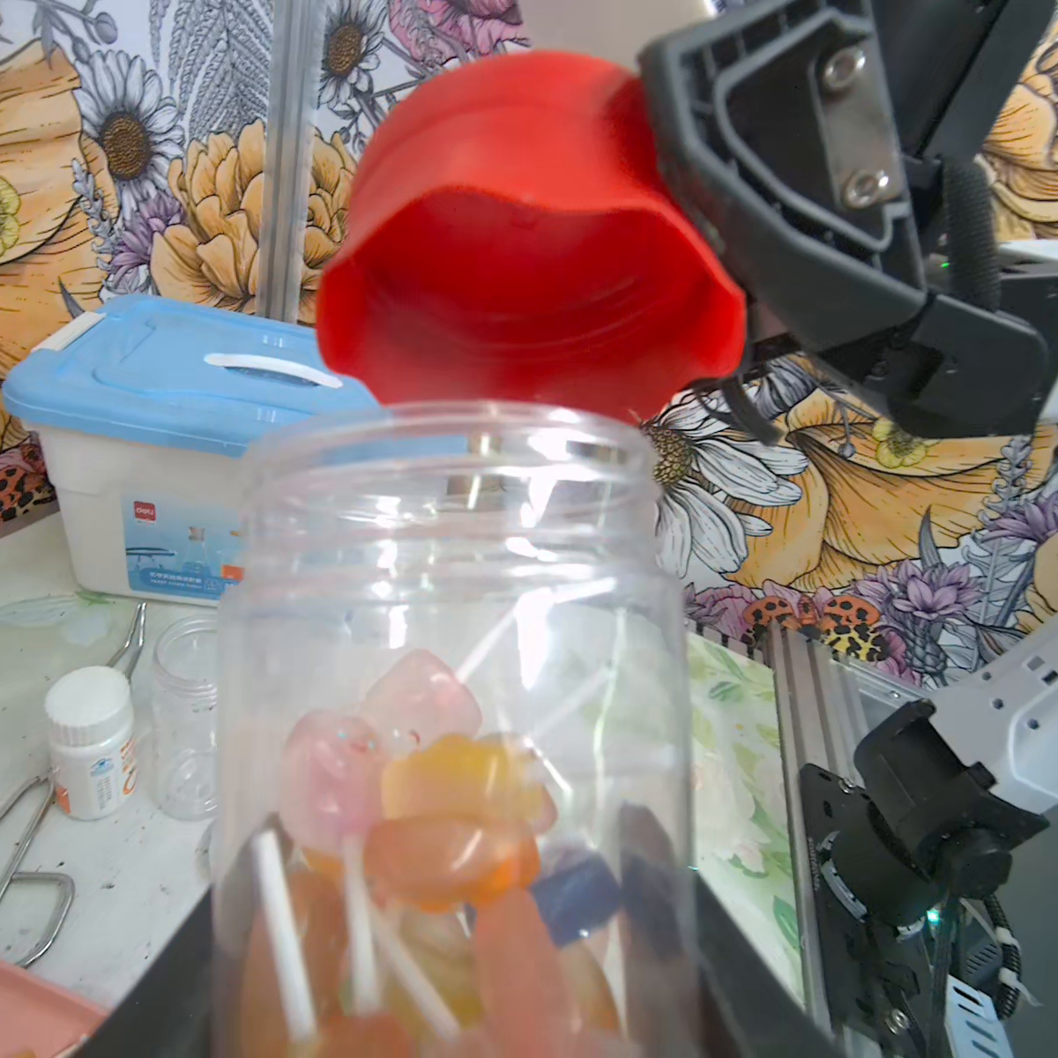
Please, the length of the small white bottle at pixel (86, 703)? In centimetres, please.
8.9
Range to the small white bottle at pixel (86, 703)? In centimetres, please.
33.6
